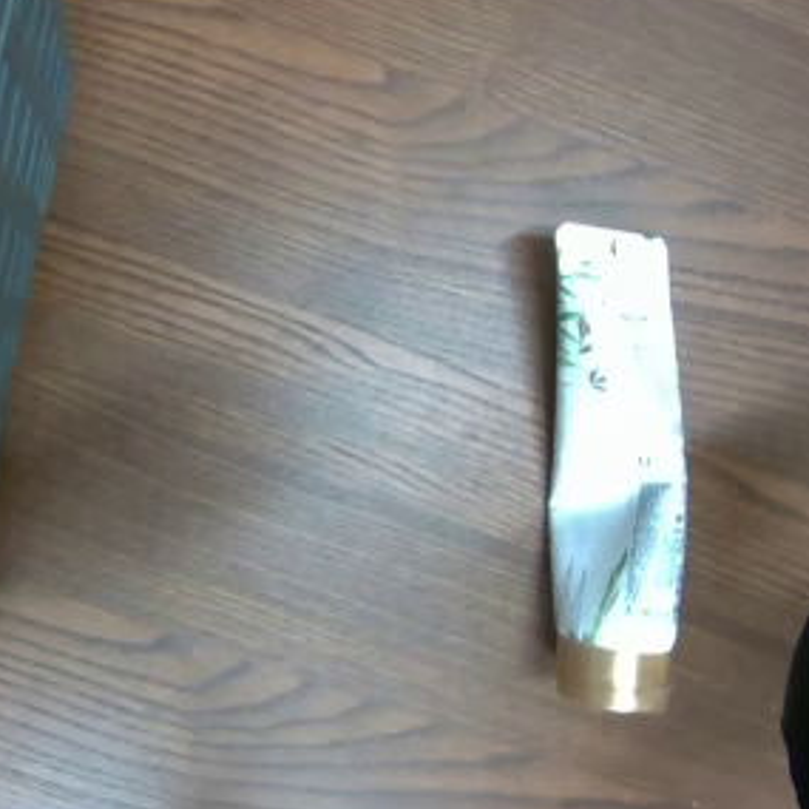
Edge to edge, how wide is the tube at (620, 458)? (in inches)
about 2.2 inches
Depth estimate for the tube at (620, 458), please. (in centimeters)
about 40.1 centimeters
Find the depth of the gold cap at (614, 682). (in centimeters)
about 39.1 centimeters
